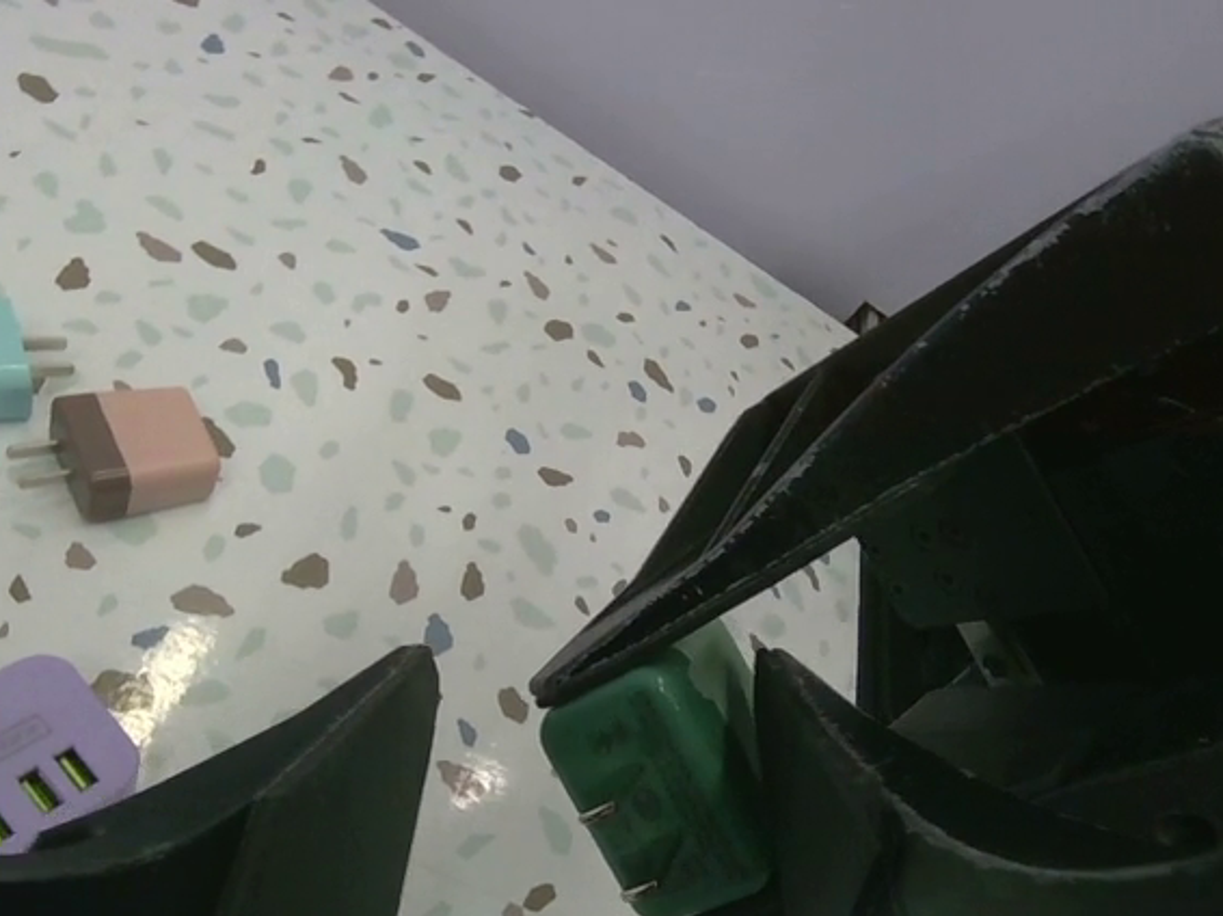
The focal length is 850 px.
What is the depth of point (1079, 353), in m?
0.108
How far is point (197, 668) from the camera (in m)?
0.292
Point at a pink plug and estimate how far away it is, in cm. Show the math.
Location: (139, 450)
Opposite edges: (107, 391), (118, 518)
Size in pixels = √((118 − 107)² + (518 − 391)²) = 127 px
Real size ≈ 4.6 cm
Depth = focal length × real size ÷ size in pixels = 850 × 4.6 ÷ 127 = 30.8 cm
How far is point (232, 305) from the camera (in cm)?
38.0
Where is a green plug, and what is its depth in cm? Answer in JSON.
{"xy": [657, 800], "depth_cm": 13.5}
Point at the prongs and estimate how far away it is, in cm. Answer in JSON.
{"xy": [634, 888], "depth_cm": 13.9}
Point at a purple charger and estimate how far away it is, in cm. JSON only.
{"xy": [20, 746], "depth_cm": 22.8}
